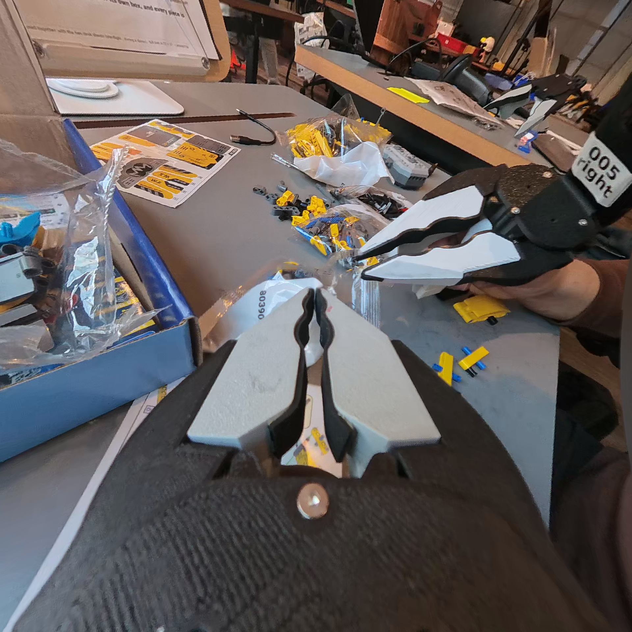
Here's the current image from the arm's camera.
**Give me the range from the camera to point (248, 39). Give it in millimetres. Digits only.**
1763

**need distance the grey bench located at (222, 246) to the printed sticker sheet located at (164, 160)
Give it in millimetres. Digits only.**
167

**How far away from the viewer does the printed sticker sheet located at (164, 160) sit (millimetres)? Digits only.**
322

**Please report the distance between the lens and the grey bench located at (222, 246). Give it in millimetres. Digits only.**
255

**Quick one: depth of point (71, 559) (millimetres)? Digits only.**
46

